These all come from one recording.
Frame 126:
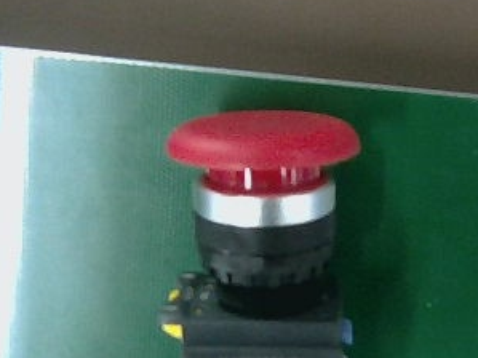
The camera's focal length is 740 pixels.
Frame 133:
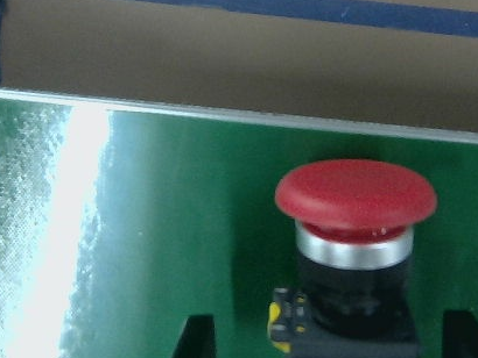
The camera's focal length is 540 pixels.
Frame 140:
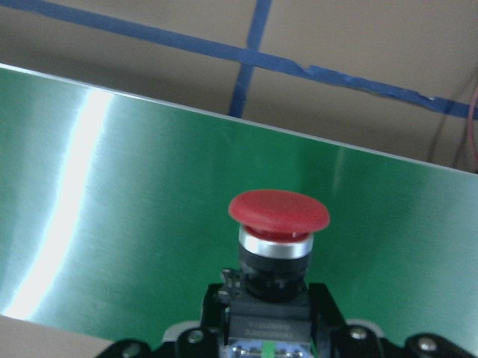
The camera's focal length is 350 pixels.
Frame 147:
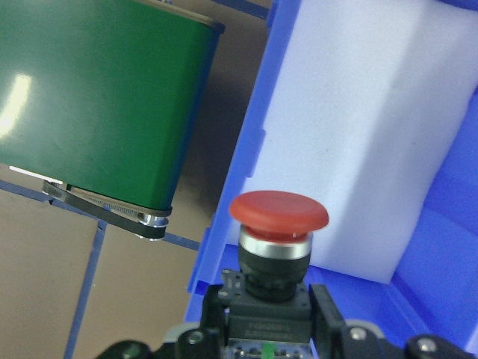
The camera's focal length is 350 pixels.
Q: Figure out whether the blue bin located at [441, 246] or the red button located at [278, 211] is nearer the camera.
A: red button
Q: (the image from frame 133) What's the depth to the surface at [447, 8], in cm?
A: 20.8
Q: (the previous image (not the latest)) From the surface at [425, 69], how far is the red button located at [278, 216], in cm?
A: 17.6
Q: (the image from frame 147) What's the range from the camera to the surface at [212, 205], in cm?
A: 36.1
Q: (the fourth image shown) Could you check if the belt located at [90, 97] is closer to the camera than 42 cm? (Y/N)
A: Y
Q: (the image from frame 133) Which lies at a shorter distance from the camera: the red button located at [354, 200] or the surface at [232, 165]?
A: red button located at [354, 200]
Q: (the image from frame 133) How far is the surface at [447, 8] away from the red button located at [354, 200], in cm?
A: 11.7
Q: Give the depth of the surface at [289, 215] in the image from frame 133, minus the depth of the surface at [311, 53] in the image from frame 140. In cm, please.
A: -9.6
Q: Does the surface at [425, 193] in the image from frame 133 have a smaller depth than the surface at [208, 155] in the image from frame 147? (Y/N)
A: Y
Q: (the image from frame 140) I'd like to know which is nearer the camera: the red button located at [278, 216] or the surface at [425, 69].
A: red button located at [278, 216]
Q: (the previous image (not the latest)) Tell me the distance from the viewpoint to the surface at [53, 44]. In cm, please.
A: 24.9
